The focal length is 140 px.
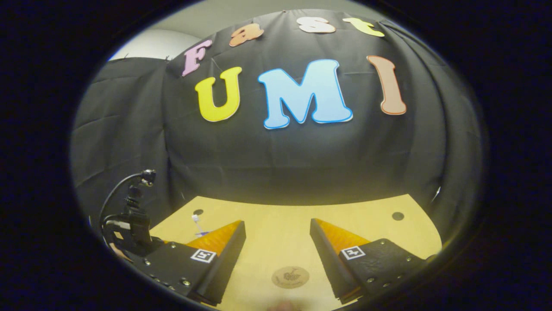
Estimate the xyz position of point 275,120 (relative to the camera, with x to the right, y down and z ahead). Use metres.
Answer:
(-0.003, -0.182, 0.559)

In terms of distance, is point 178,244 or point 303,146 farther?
point 303,146

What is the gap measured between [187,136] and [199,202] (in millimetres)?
455

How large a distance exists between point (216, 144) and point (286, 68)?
545 millimetres

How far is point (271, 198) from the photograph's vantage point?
0.657 m

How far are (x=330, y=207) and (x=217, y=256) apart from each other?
1.710ft

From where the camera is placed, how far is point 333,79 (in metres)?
0.420

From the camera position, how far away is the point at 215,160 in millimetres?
705

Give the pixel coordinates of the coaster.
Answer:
(290,277)

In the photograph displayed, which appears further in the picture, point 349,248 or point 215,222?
point 215,222

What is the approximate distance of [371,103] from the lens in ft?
1.290

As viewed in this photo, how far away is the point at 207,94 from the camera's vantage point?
0.626m

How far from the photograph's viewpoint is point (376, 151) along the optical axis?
0.438 m

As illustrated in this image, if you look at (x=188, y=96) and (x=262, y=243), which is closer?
(x=262, y=243)

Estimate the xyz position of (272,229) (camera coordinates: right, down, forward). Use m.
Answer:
(-0.013, 0.277, 0.425)

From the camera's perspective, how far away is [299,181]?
0.583 m

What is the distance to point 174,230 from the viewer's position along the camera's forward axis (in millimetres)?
391

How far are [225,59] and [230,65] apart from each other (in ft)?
0.248
